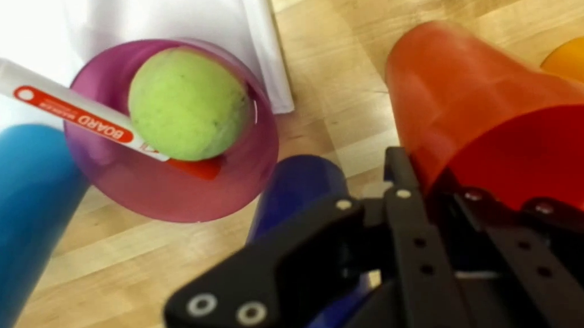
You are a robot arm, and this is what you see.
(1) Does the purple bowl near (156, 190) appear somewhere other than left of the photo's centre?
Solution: no
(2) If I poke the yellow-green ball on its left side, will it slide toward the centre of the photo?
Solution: yes
